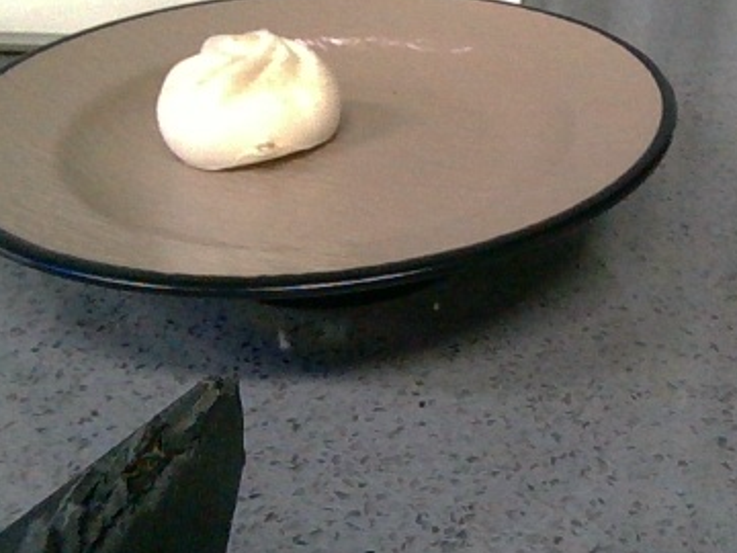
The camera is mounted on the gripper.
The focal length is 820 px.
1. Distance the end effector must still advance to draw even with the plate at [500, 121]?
0.194 m.
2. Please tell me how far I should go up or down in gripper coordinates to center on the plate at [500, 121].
0.047 m down.
